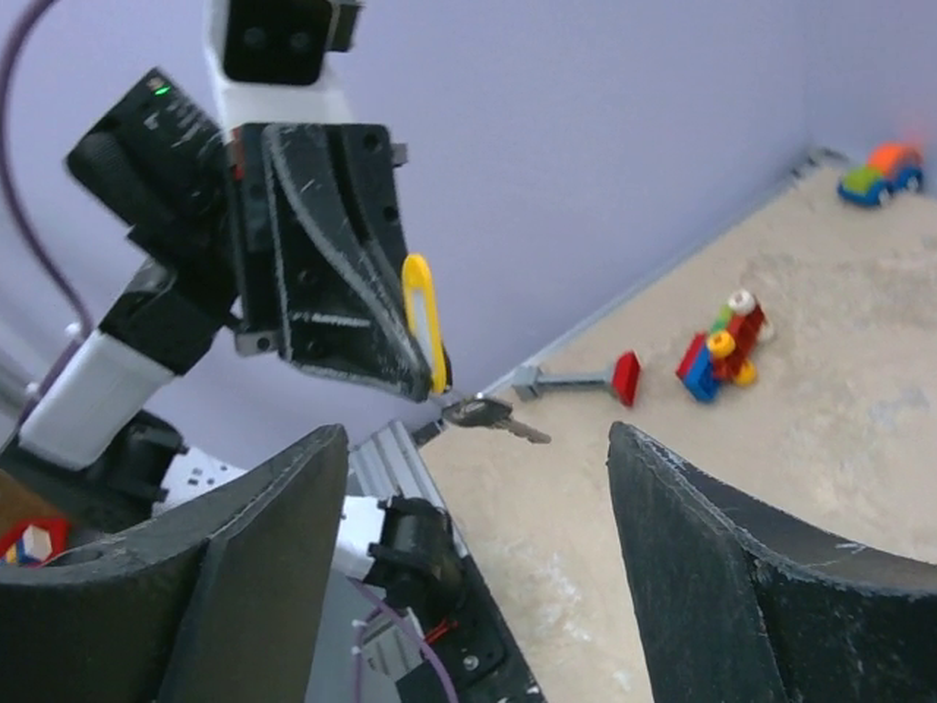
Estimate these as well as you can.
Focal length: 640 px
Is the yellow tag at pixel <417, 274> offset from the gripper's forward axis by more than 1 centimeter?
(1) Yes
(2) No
(1)
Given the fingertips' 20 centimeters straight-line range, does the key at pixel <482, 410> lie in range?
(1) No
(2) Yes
(2)
